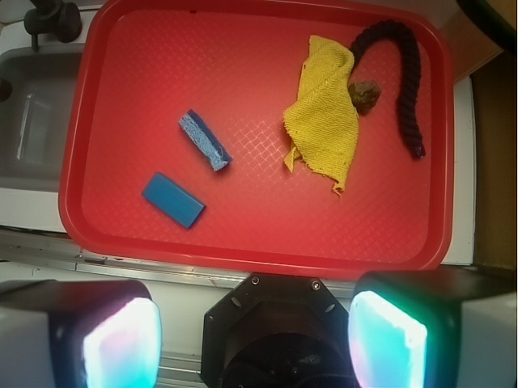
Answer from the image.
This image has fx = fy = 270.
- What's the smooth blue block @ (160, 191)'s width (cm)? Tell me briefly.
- The real-world width of the smooth blue block @ (160, 191) is close to 3 cm.
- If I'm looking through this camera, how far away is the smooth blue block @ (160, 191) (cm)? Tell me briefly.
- The smooth blue block @ (160, 191) is at a depth of 26 cm.
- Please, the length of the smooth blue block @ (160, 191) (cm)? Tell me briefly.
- The actual length of the smooth blue block @ (160, 191) is close to 6 cm.
